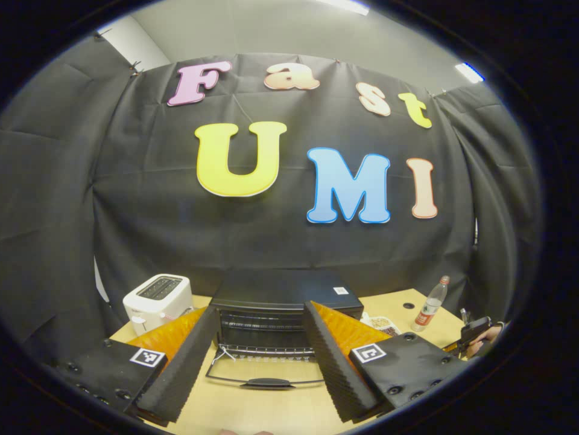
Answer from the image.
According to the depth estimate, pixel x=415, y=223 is 0.758 metres from the camera.
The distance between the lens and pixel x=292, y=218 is 0.695 metres.
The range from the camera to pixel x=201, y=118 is 0.633 metres.
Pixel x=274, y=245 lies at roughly 0.698 metres from the camera.
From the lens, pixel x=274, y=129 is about 0.667 metres away.
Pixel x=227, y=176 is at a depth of 0.653 metres.
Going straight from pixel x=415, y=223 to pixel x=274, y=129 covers 0.764 metres.
